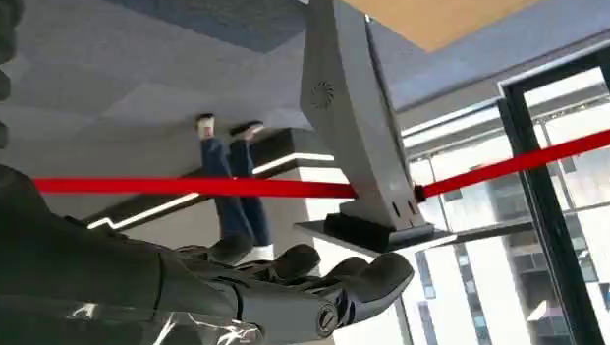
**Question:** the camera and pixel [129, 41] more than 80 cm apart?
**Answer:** Yep.

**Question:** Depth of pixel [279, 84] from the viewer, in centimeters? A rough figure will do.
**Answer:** 244 cm.

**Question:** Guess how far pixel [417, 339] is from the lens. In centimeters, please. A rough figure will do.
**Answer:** 376 cm.

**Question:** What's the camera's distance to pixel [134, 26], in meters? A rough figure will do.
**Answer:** 1.67 m.

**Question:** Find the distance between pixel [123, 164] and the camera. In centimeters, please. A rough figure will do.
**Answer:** 340 cm.

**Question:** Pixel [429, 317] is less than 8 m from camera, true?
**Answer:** Yep.

